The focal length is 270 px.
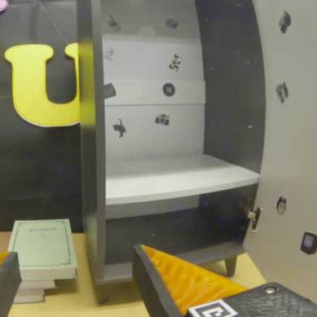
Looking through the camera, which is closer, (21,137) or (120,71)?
(120,71)

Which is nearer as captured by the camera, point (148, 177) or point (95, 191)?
point (95, 191)

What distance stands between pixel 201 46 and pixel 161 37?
13.5 cm

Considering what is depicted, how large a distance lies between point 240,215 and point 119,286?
1.235 ft

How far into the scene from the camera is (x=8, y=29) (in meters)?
0.686

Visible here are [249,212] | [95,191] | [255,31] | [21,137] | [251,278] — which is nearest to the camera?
[95,191]

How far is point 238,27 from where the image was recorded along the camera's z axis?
0.562 meters

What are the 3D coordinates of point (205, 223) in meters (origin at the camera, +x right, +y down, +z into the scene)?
(0.150, 0.219, 0.752)

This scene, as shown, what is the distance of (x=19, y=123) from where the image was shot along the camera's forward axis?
2.471 ft

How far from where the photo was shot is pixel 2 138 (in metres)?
0.740

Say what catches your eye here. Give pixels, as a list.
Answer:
- cabinet (89,95)

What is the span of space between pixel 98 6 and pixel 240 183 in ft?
1.584

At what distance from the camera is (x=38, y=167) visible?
2.647 feet

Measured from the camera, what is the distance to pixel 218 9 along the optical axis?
0.614 metres

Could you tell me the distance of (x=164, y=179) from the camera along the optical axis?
0.572 m

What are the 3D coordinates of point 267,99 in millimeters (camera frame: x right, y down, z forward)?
(248, -132, 525)

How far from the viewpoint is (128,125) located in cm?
72.5

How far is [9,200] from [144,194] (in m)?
0.584
